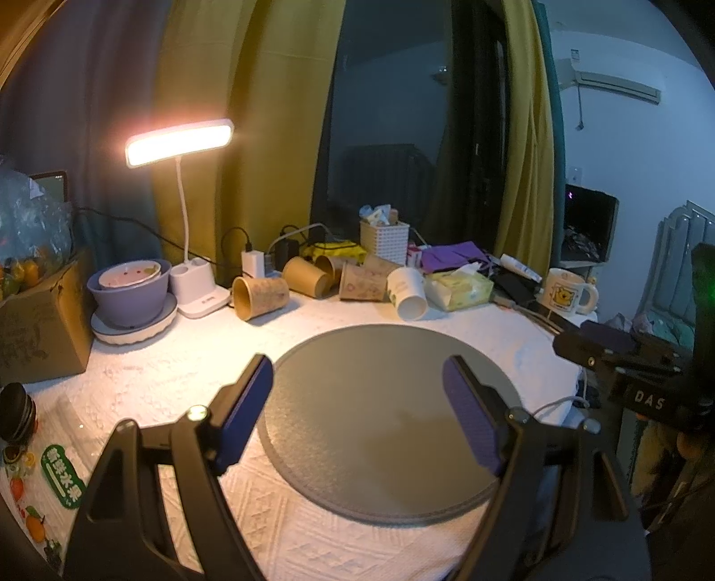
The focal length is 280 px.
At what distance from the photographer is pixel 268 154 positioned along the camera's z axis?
1.571 ft

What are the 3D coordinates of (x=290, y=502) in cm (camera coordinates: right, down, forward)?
(-5.3, 17.4, 16.8)

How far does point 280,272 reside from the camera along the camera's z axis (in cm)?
56.4

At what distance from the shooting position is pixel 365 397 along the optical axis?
0.292 metres

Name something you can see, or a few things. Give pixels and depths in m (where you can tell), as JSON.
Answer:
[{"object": "round grey mat", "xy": [384, 424], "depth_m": 0.256}, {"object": "lit desk lamp", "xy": [179, 139], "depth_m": 0.261}, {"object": "cardboard box", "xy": [40, 322]}]

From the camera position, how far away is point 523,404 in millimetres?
274

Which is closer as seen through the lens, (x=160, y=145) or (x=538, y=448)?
(x=538, y=448)

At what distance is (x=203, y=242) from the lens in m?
0.465

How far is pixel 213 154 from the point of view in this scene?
1.299 ft

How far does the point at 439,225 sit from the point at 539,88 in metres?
0.928

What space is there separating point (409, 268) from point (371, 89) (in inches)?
24.04

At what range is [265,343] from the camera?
380mm

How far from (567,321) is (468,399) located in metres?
0.528

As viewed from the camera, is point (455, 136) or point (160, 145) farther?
point (455, 136)

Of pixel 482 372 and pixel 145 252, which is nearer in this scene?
pixel 482 372

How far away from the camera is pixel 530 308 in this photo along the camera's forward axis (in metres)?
0.492

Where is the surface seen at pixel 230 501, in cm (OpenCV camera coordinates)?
(-10.3, 17.5, 15.7)

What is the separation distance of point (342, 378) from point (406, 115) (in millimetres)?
937
